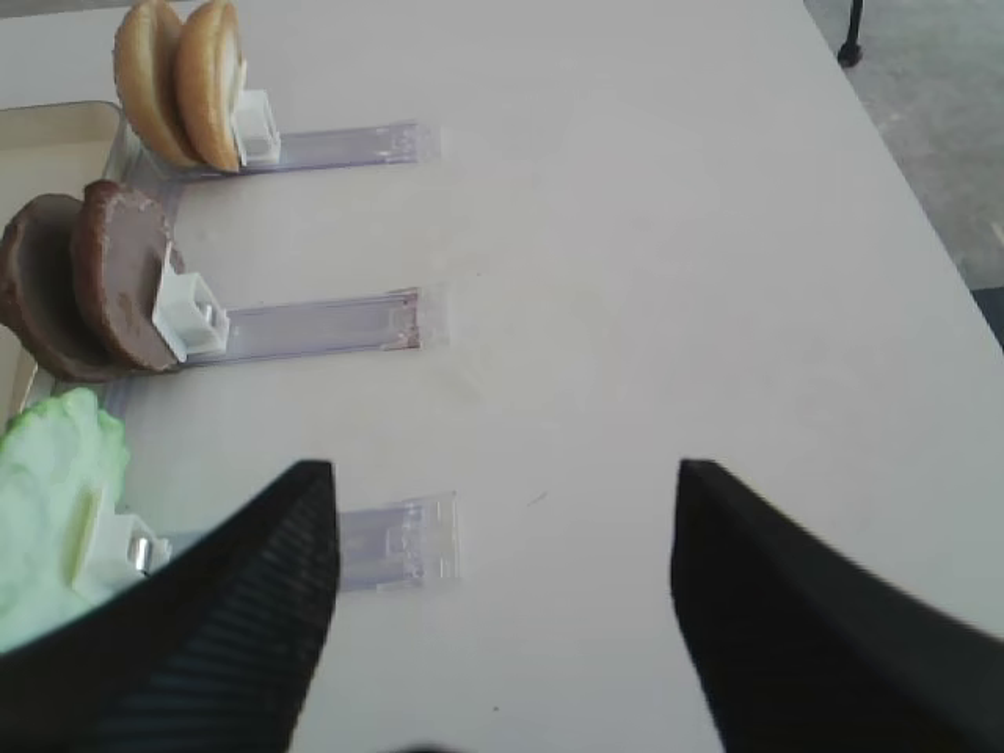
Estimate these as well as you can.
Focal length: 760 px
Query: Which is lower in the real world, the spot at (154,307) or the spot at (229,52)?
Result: the spot at (154,307)
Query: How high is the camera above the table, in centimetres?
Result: 31.7 cm
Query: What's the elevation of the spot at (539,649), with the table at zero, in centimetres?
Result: 0.0 cm
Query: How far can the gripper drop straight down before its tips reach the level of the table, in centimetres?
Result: 20.4 cm
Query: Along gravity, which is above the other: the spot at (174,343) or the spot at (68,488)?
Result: the spot at (68,488)
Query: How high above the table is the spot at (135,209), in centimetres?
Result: 7.8 cm
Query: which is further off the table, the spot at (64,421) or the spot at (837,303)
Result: the spot at (64,421)
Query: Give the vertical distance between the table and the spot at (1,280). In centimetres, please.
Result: 9.1 cm
